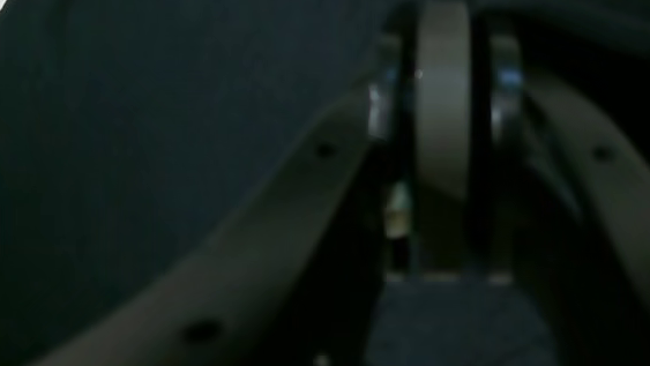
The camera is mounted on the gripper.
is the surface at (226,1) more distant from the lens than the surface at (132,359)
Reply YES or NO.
YES

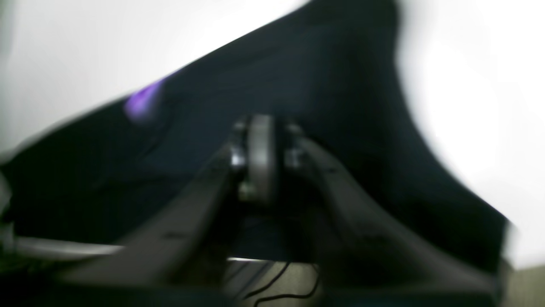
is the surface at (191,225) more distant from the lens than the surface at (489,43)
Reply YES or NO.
NO

